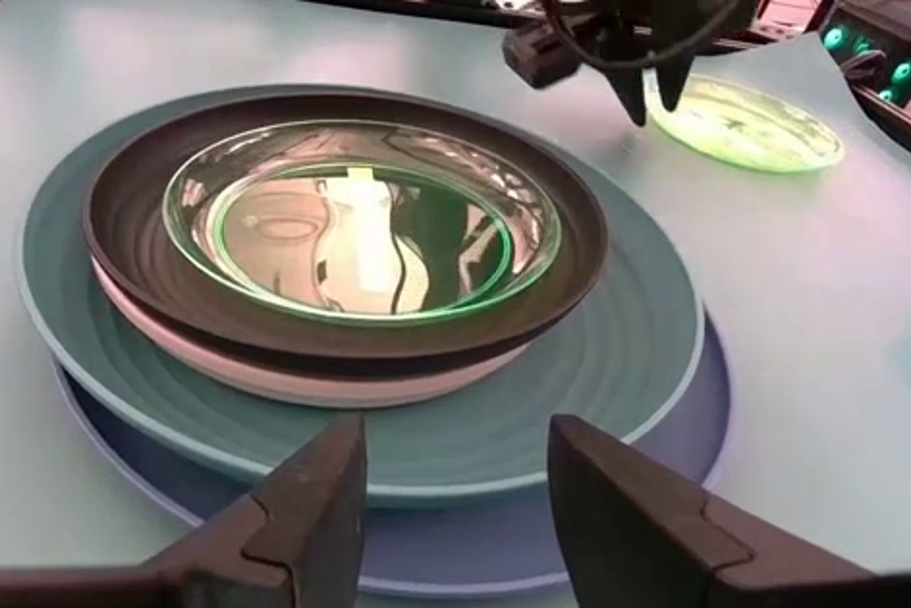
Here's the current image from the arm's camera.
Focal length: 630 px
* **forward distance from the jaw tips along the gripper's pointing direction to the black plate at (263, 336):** 3 in
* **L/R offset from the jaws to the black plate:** 2 in left
